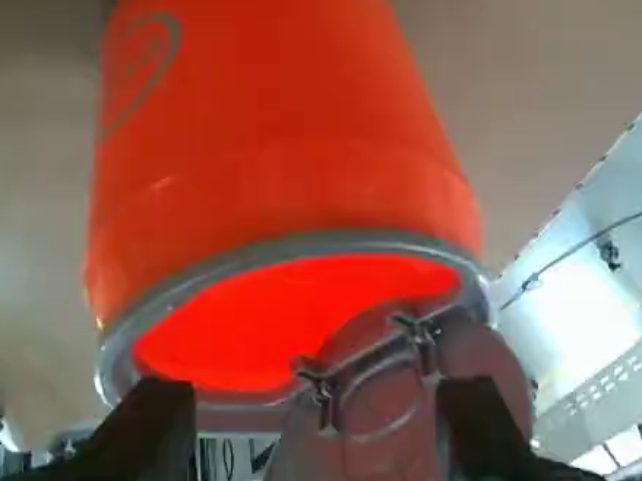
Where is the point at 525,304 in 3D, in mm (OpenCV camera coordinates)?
(890, 279, 2422)

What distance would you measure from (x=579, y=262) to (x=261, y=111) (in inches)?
90.50

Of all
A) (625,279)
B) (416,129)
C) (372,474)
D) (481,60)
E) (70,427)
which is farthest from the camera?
(625,279)

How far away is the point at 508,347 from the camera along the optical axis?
227 mm

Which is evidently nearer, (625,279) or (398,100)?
(398,100)

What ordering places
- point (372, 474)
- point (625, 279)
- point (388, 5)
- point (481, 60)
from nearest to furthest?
point (372, 474) → point (388, 5) → point (481, 60) → point (625, 279)

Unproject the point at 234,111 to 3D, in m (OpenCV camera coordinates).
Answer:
(-0.030, -0.046, 0.200)

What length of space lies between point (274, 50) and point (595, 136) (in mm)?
359

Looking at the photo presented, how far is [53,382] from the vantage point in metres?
0.62

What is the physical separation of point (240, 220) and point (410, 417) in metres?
0.12

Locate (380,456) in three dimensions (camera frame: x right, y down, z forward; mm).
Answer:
(26, 91, 242)

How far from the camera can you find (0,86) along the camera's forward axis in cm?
34.3

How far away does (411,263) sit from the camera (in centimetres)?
24.7

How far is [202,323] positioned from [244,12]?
0.458 ft

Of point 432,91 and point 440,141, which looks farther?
point 432,91

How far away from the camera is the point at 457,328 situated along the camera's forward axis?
24.8 cm

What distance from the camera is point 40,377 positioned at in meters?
0.61

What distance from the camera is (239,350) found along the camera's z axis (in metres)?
0.28

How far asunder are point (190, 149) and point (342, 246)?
6.4 centimetres

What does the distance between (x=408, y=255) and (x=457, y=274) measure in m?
0.05

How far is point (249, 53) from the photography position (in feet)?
0.72

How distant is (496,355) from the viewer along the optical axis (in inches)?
8.96

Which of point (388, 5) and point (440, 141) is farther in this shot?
point (388, 5)
